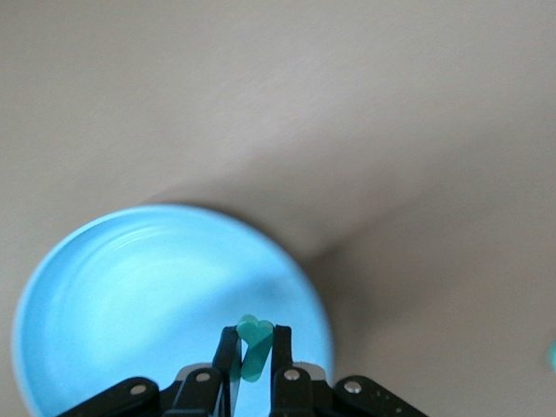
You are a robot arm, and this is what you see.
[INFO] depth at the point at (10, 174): 23.3cm.
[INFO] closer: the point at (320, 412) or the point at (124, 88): The point at (320, 412).
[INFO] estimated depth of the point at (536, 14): 21.0cm.
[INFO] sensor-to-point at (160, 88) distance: 22.2cm.
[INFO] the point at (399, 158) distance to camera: 22.5cm.
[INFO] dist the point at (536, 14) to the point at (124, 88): 24.9cm.
